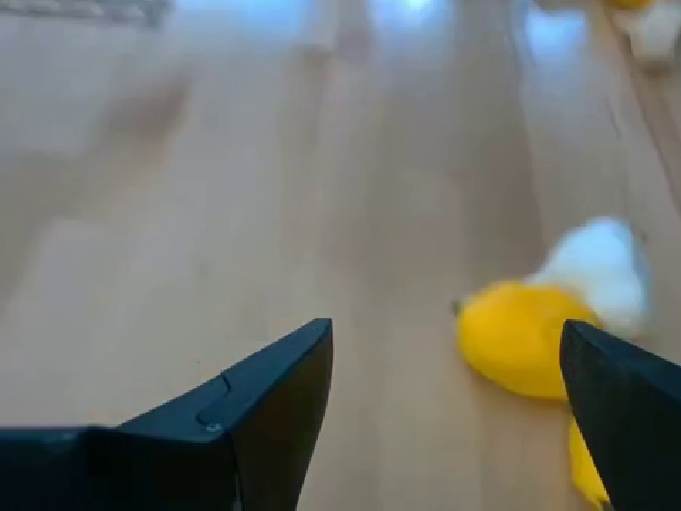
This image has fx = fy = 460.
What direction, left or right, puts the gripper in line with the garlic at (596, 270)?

To bring the tool in line with the garlic at (596, 270), nudge it right.

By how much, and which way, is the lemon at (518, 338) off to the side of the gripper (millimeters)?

To line the gripper up with the lemon at (518, 338), it needs to move 37 millimeters right.

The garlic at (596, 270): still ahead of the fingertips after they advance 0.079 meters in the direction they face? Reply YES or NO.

YES

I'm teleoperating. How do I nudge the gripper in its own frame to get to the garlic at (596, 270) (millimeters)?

The hand-frame displacement from the fingertips to the garlic at (596, 270) is 75 millimeters right, 20 millimeters down and 99 millimeters forward.

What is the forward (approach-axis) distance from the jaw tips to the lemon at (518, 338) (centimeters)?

Measured along the approach axis, the fingertips are short of the lemon at (518, 338) by 7.7 centimeters.

